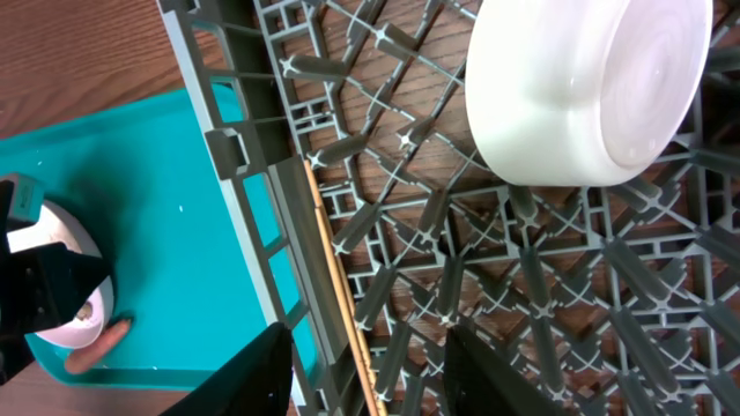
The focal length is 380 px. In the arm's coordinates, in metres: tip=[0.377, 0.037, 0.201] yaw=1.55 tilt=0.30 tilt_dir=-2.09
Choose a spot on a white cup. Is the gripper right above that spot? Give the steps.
White cup: pixel (586, 65)
Going straight down, the gripper lands at: (438, 179)
Gap right in the picture ≈ 0.060 m
Gap up in the picture ≈ 0.070 m
Picture right, in the arm's axes = (cos(yaw), sin(yaw)) = (cos(1.55), sin(1.55)) = (0.021, 1.000)
Picture up, in the arm's axes = (-sin(yaw), cos(yaw)) = (-1.000, 0.021)
Move = gap right × picture right + gap up × picture up = 0.060 × (0.021, 1.000) + 0.070 × (-1.000, 0.021) = (-0.069, 0.061) m
Target = tip + move = (0.377, 0.037) + (-0.069, 0.061) = (0.308, 0.098) m
Distance to move = √((-0.069)² + 0.061²) = 0.092 m
Lined up (within 0.02 m)? 0.092 ≥ 0.02, so no
